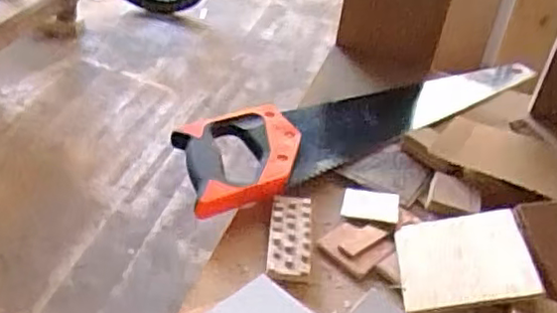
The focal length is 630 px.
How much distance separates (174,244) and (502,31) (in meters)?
1.216

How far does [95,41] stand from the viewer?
8.157 feet

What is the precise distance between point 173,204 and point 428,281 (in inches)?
53.47

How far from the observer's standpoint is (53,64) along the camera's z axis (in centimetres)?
224.6

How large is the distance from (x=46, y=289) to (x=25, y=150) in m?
0.540

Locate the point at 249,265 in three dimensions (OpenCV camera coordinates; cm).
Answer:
(-2.5, 9.4, 54.2)

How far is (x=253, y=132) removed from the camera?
0.658m

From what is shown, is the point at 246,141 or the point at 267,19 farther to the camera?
the point at 267,19

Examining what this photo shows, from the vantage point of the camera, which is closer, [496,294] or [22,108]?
[496,294]

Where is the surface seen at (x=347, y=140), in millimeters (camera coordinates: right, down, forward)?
(72, -17, 677)

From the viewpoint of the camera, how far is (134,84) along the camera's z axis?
2.284 meters

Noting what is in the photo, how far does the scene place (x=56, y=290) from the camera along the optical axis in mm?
1566

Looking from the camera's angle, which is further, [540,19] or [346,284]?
[540,19]

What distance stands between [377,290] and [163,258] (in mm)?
1221

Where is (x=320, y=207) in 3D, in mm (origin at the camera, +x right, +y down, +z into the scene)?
(39, 48, 598)

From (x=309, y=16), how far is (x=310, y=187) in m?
2.130

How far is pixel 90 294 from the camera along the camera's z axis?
1575 millimetres

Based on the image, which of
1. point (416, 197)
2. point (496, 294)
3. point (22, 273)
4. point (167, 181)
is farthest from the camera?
point (167, 181)

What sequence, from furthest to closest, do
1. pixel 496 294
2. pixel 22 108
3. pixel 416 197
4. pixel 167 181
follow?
1. pixel 22 108
2. pixel 167 181
3. pixel 416 197
4. pixel 496 294

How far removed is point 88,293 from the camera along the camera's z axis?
5.179 feet

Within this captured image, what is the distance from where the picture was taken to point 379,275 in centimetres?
54.6

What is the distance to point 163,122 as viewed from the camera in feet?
6.736

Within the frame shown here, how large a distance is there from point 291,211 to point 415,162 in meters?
0.150
